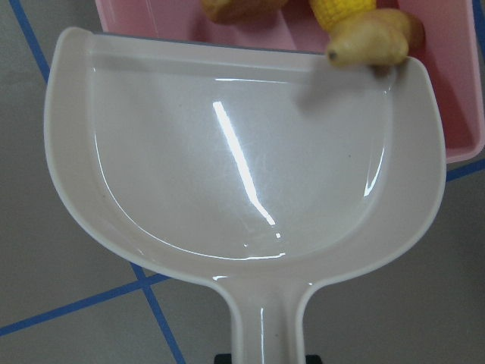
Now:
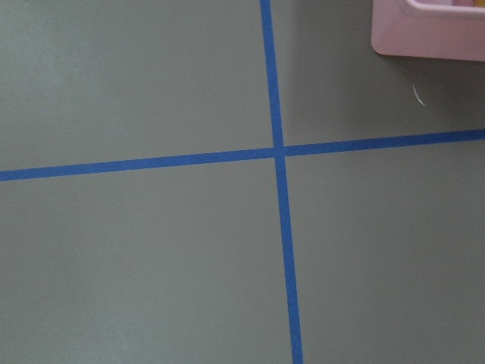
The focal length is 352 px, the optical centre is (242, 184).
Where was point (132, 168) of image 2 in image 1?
[37, 321]
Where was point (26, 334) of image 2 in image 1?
out of view
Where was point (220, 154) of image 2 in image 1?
[99, 294]
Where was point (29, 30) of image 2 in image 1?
out of view
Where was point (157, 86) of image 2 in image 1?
[27, 253]
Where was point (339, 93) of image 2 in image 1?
hidden
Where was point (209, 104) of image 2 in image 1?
[74, 257]
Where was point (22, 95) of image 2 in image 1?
out of view
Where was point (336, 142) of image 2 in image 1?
hidden
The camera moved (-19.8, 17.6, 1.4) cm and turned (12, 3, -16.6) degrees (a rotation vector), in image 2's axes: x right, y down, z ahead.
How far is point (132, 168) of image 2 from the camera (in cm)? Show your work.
Same point in image 1: (37, 321)
Lens distortion: small
Without the rotation = (37, 321) rotated by (-12, -3, 16.6) degrees = (-56, 341)
Parallax in x = -56 − 132 = -188 px
Pixels from centre = -56 − 242 = -298 px
Depth = (focal length × move right − pixels from centre × move ahead) / parallax = (352 × (-19.8) − (-298) × 1.4) / (-188) = (-6969.6 − (-417.2)) / (-188) = -6552.4 / (-188) = 34.9 cm
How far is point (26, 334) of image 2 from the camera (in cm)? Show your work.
Same point in image 1: out of view, so can't triangulate
Estimated depth ≈ 34.8 cm
